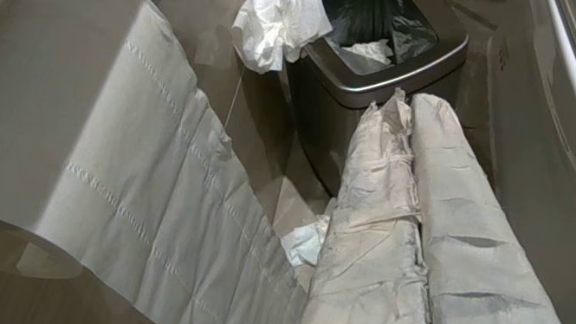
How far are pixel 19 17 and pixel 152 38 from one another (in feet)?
0.155

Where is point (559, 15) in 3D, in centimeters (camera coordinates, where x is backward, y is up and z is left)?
(-45.2, 12.5, -23.2)

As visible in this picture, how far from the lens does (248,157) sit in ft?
2.336

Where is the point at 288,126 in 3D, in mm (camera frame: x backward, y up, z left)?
(-881, 56, -4)

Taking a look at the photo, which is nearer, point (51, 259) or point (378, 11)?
point (51, 259)

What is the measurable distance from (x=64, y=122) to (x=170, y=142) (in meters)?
0.056

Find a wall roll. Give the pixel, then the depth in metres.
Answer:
[30, 117], 0.200 metres

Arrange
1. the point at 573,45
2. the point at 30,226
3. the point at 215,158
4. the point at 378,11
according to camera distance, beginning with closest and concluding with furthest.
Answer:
the point at 30,226, the point at 215,158, the point at 573,45, the point at 378,11

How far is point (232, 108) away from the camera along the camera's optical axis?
24.89 inches

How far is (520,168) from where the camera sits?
657 millimetres

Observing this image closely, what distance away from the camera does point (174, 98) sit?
9.94 inches

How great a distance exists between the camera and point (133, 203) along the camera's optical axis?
0.231m

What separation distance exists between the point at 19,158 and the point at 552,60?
16.43 inches

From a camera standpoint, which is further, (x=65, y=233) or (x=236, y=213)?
(x=236, y=213)

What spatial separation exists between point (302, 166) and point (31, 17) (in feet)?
2.272

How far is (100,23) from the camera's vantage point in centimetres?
21.8

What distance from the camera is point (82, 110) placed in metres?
0.208

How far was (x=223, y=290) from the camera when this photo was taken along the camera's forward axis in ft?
1.023
